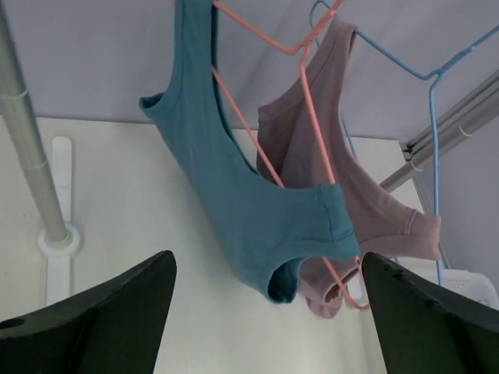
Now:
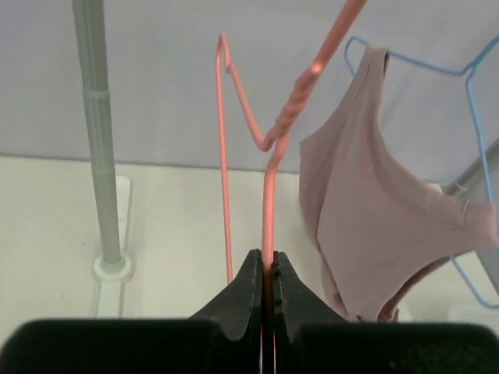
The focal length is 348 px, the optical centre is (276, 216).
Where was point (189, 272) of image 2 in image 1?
[142, 242]
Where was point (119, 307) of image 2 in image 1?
[70, 282]
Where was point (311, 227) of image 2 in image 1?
hidden
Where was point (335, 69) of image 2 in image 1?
[299, 26]
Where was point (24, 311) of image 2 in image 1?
out of view
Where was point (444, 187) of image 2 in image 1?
[403, 144]
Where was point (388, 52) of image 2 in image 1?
[355, 30]
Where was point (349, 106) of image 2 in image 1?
[310, 80]
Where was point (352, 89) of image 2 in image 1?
[315, 63]
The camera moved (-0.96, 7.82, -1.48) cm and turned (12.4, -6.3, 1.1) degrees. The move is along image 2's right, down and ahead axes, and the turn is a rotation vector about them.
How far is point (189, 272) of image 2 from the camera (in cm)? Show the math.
Match in image 1: (142, 242)
Lens distortion: small
Corrected for the turn = (142, 242) rotated by (-12.4, 6.3, -1.1) degrees = (181, 320)
Parallax in y = 320 - 272 = 48 px
Pixels from centre = 320 - 216 = 104 px
Depth = (focal length · move down - pixels from centre · move ahead) / parallax = (348 · 7.82 - 104 · (-1.48)) / 48 = (2721.36 - (-153.92)) / 48 = 2875.28 / 48 = 59.9 cm
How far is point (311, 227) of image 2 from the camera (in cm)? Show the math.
Match in image 1: hidden, so can't triangulate
Depth by eye ≈ 66.6 cm
